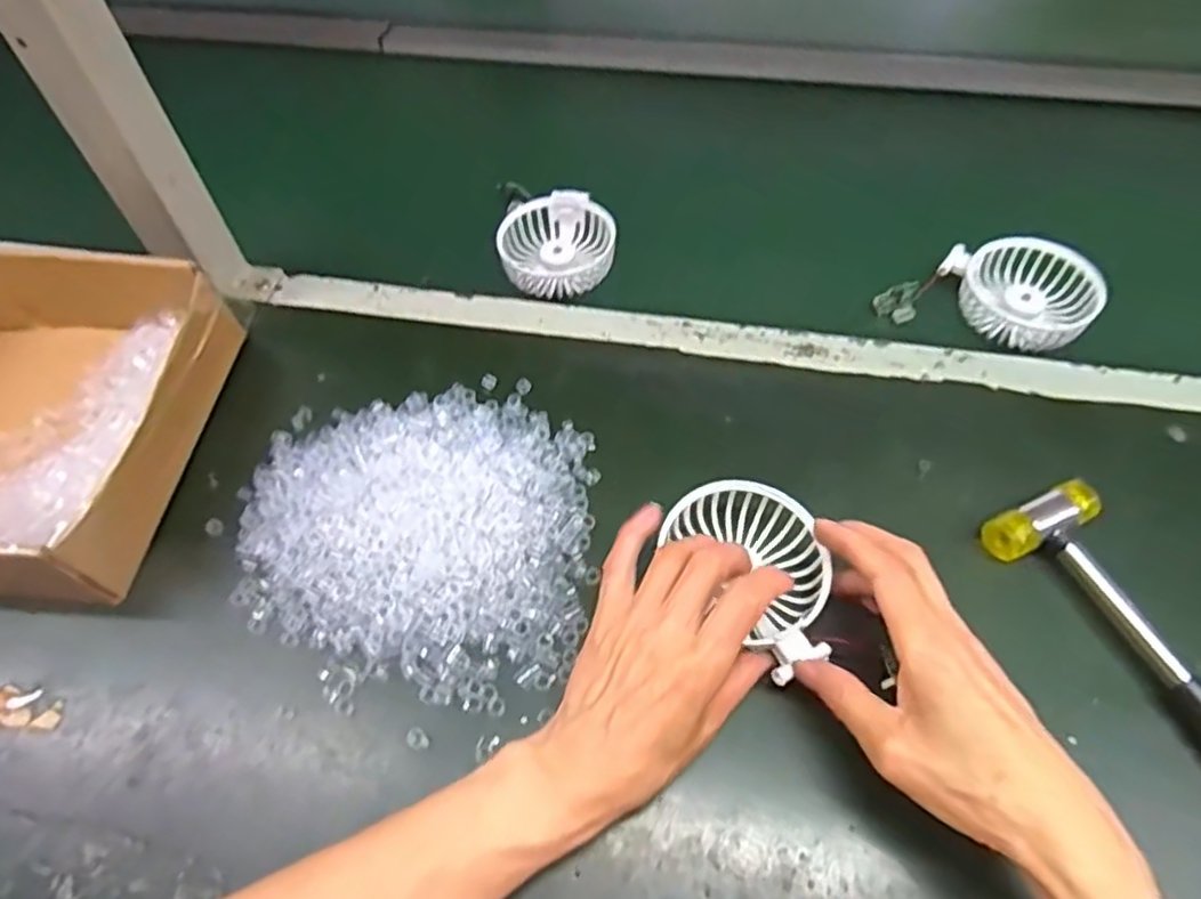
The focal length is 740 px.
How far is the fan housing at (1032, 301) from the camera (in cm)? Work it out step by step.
Endpoints: (937, 273), (1102, 274)
Actual size ≈ 12.0 cm
Apparent size = √((1102 − 937)² + (274 − 273)²) = 165 px
Depth = focal length × actual size / apparent size = 740 × 12.0 / 165 = 53.8 cm
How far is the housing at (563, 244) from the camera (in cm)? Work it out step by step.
Endpoints: (495, 241), (616, 241)
Actual size ≈ 9.6 cm
Apparent size = 616 − 495 = 121 px
Depth = focal length × actual size / apparent size = 740 × 9.6 / 121 = 58.7 cm
